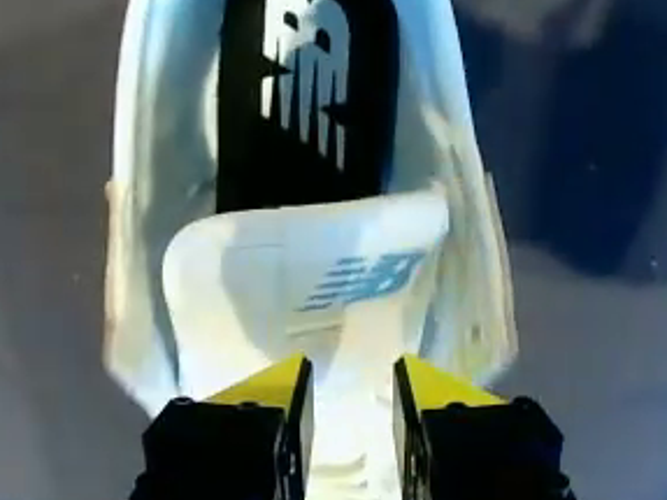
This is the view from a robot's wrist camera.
[request] What's the camera's distance to point [142, 208] in m? Format: JSON
[reply] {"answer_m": 0.116}
[request] depth of point [10, 59]
(in m) Format: JSON
[reply] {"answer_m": 0.181}
[request] Depth estimate for point [261, 391], please. (in m) Format: JSON
[reply] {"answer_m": 0.100}
[request] Compared to point [275, 117], how much farther from the lens is point [526, 303] in m? Format: JSON
[reply] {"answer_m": 0.070}
[request] For this image, determine the depth of point [138, 8]. (in m) Format: JSON
[reply] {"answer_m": 0.098}
[request] Find the real distance, not the image one, between point [261, 391] and point [275, 117]. (in m) Format: JSON
[reply] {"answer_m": 0.087}
[request] How far back from the lens is point [665, 356] in m? Format: JSON
[reply] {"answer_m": 0.236}
